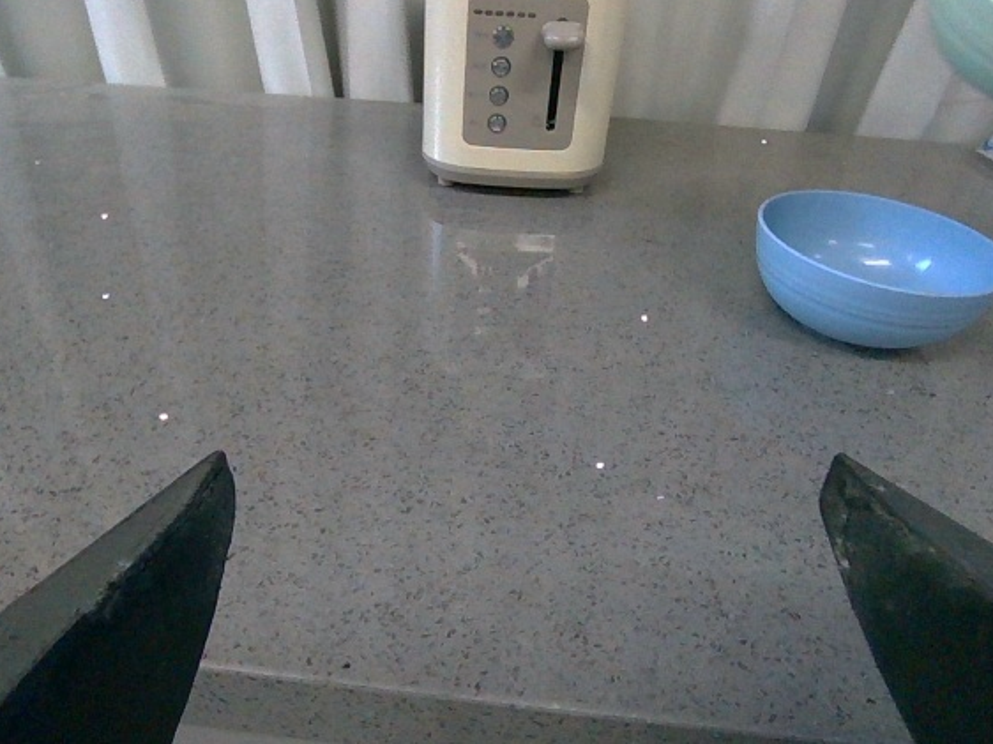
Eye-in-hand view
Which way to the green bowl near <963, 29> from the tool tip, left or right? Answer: Right
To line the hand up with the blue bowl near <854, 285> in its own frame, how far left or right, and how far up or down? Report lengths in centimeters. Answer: Right 19.9 cm; down 9.2 cm
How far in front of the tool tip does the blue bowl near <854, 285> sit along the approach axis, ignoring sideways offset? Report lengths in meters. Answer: 0.248 m
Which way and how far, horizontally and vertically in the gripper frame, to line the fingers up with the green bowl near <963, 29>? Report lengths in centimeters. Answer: Right 18.9 cm; up 3.5 cm
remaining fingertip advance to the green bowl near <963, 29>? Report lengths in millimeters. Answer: 215 mm
